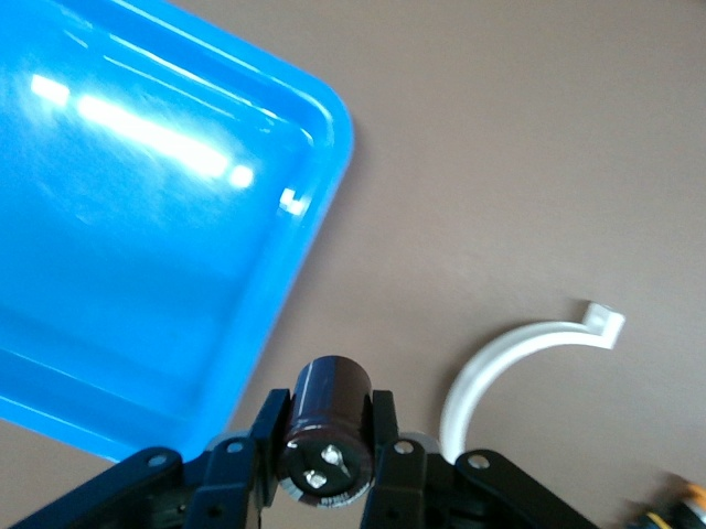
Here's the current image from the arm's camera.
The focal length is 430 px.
**Tell me the distance between the camera and pixel (x=266, y=118). Give it in centimetres.**
around 27.4 cm

**What's the distance to pixel (x=348, y=201) from the camera position, in centimetres?**
around 28.5 cm

**10 cm: is pixel (x=92, y=19) farther than that from the camera?**
yes

**Depth check: which is nearer the camera, pixel (x=368, y=140) or pixel (x=307, y=435)?**
pixel (x=307, y=435)

**How far away from the viewer does pixel (x=535, y=336) sit, in centimetres?**
around 28.6 cm

**Checking: how far is pixel (x=77, y=483) from my camera right now, in centimetres?**
around 29.1 cm

**Could you tell me how far apart pixel (x=266, y=118) and pixel (x=77, y=483) really are, in centimetres?**
around 27.9 cm

